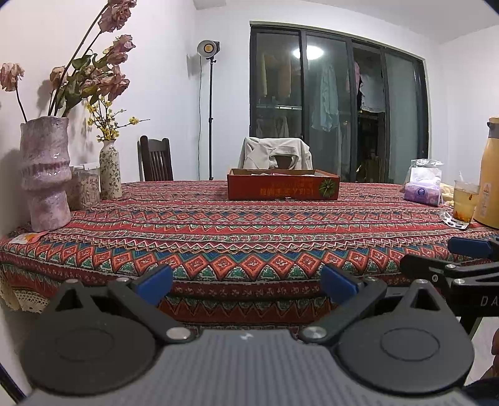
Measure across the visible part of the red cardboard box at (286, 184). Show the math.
Physical span ≈ 31.9 cm
Edge pixels: (227, 184), (338, 185)
Apparent span = √((338 - 227)² + (185 - 184)²) = 111 px
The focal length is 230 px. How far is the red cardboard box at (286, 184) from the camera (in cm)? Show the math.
Distance = focal length × physical span / apparent span = 230 × 31.9 / 111 = 66.1 cm
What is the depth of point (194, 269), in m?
0.27
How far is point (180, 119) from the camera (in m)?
1.68
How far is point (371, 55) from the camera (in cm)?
215.0
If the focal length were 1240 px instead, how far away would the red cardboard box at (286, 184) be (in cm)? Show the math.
Distance = focal length × physical span / apparent span = 1240 × 31.9 / 111 = 356.4 cm
